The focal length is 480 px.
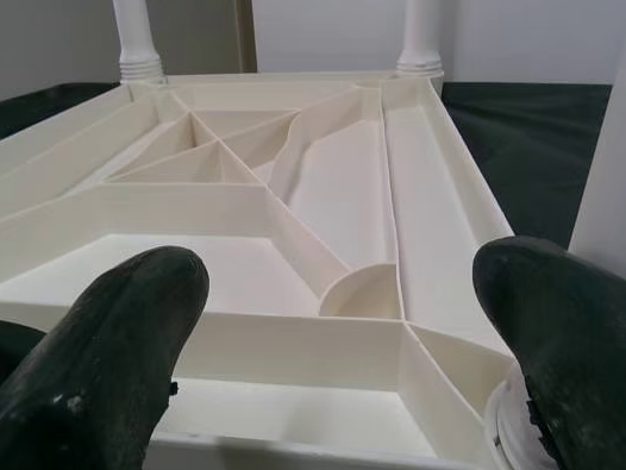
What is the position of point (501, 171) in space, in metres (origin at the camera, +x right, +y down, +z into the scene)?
(0.127, -0.043, 0.324)

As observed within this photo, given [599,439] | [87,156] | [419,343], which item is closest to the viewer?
[599,439]

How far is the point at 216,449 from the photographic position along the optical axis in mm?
100

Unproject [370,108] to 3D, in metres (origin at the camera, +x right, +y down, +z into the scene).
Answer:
(0.055, -0.121, 0.455)

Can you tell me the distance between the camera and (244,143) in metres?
0.35

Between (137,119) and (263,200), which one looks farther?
(137,119)

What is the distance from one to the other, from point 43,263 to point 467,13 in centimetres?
50.1

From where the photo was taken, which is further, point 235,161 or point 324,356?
point 235,161

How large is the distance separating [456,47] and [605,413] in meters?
0.56

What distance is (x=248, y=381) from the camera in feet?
0.55

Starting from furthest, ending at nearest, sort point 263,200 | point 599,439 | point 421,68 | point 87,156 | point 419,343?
point 421,68, point 87,156, point 263,200, point 419,343, point 599,439

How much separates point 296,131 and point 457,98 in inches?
8.50

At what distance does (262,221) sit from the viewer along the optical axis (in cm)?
24.8

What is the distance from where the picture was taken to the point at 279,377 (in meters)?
0.17

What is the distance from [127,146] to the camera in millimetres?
398

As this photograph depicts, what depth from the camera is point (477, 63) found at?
549mm

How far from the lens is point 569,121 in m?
0.42

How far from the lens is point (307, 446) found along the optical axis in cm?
10.3

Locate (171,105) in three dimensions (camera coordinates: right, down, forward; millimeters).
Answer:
(-136, -125, 453)

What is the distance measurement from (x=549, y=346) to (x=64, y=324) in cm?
7.3

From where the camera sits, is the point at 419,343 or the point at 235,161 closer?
the point at 419,343

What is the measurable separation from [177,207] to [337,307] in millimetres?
119

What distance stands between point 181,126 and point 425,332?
0.30 metres
